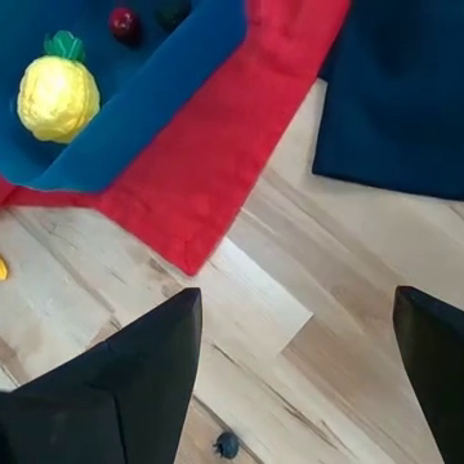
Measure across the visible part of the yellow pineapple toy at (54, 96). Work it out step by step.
True size ≈ 5.9 cm
Endpoints: (28, 130), (84, 60)
Apparent size = √((84 - 28)² + (130 - 60)²) = 90 px
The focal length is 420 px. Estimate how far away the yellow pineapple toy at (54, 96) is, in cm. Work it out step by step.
Depth = focal length × true size / apparent size = 420 × 5.9 / 90 = 27.5 cm
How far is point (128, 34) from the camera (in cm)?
28.9
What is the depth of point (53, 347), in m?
0.29
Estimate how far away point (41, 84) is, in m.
0.25
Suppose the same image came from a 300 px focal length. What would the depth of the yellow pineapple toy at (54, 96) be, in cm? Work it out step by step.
Depth = focal length × true size / apparent size = 300 × 5.9 / 90 = 19.7 cm
